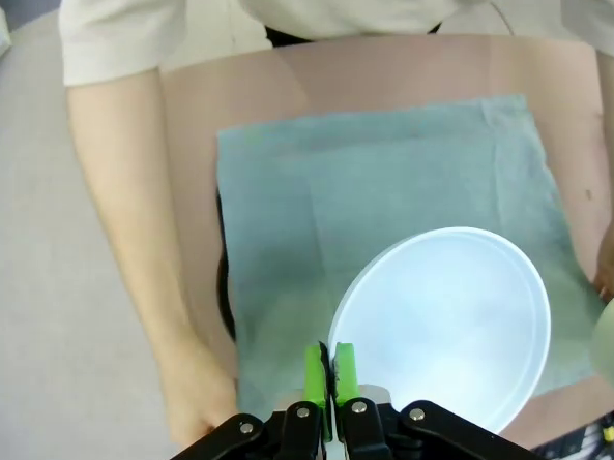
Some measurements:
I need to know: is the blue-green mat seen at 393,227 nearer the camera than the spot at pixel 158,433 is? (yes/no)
yes
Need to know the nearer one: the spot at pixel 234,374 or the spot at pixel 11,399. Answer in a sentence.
Pretty sure it's the spot at pixel 234,374.
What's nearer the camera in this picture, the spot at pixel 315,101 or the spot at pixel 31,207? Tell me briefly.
the spot at pixel 315,101
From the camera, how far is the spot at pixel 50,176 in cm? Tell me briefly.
118.0 centimeters or so.
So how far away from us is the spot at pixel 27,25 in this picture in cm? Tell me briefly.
Somewhere near 120.1 centimeters.
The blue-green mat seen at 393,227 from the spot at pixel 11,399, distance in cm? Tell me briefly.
Roughly 168.6 centimeters.
